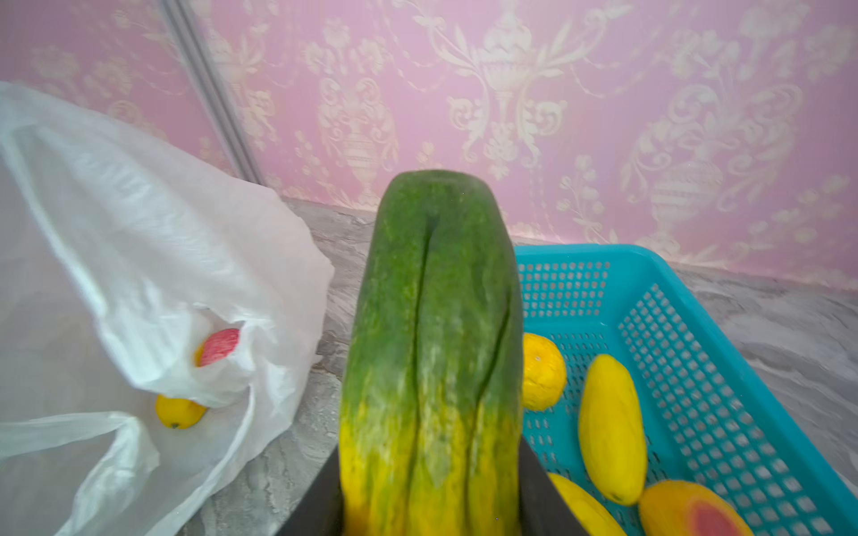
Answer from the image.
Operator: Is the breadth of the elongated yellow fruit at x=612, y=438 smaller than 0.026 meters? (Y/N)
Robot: N
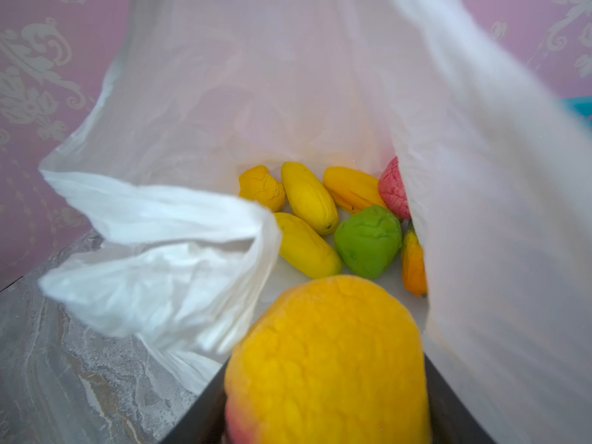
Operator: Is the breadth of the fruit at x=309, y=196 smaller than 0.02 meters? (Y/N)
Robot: N
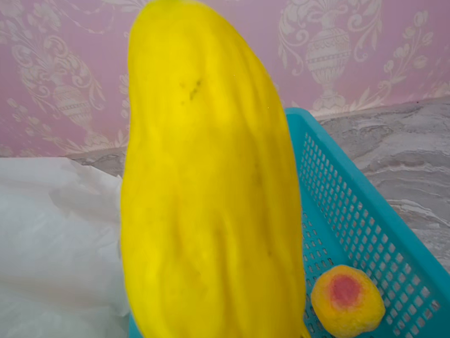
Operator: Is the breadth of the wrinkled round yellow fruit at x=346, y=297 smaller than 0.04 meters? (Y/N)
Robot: N
